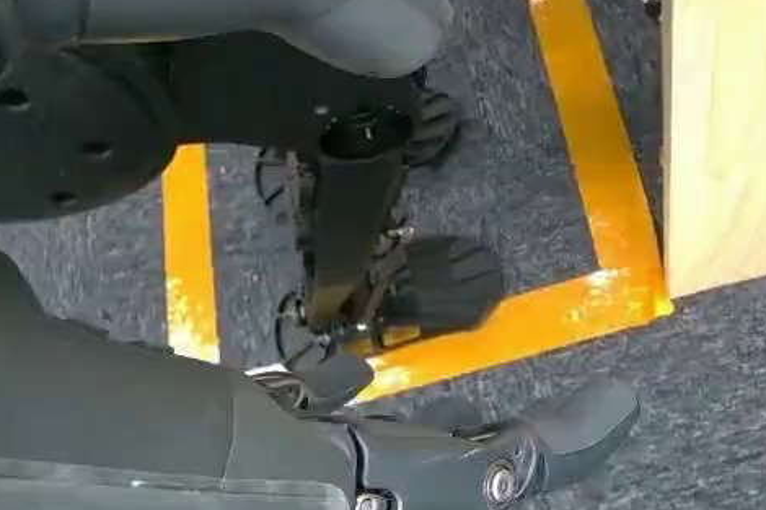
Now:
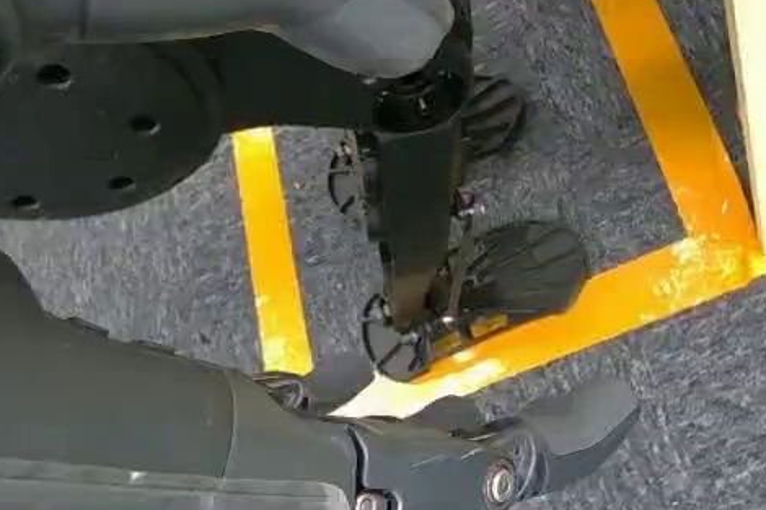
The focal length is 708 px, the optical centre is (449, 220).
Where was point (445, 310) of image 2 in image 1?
[361, 316]
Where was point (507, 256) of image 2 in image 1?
[426, 269]
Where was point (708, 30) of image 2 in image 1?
[642, 74]
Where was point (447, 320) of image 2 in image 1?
[361, 327]
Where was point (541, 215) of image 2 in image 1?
[464, 232]
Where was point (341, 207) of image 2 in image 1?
[266, 199]
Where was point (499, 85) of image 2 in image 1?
[440, 98]
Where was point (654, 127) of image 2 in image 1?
[580, 161]
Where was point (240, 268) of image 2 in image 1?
[154, 248]
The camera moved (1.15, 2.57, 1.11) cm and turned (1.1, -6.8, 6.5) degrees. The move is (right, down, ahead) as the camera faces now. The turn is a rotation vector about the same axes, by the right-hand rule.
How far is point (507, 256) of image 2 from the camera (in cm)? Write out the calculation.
In image 1: (426, 269)
Lens distortion: small
With the camera's turn undone = (426, 269) rotated by (-1.1, 6.8, -6.5) degrees = (517, 280)
Parallax in y = 280 - 256 = 24 px
Pixels from centre = 280 - 220 = 60 px
Depth = (focal length * move down - pixels from centre * move ahead) / parallax = (708 * 2.57 - 60 * 1.11) / 24 = (1819.56 - 66.6) / 24 = 1752.96 / 24 = 73.0 cm
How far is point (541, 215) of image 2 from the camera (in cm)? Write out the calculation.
In image 1: (464, 232)
Lens distortion: small
With the camera's turn undone = (464, 232) rotated by (-1.1, 6.8, -6.5) degrees = (551, 239)
Parallax in y = 239 - 215 = 24 px
Pixels from centre = 239 - 220 = 19 px
Depth = (focal length * move down - pixels from centre * move ahead) / parallax = (708 * 2.57 - 19 * 1.11) / 24 = (1819.56 - 21.09) / 24 = 1798.47 / 24 = 74.9 cm
